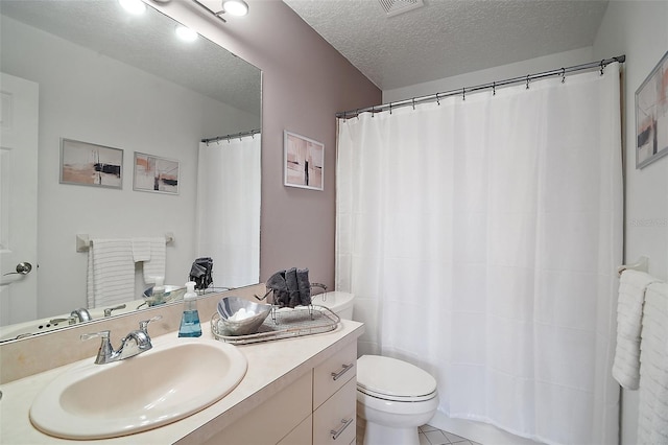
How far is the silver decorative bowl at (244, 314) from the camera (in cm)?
116.4
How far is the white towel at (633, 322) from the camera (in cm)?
97.1
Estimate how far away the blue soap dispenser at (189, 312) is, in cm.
112.7
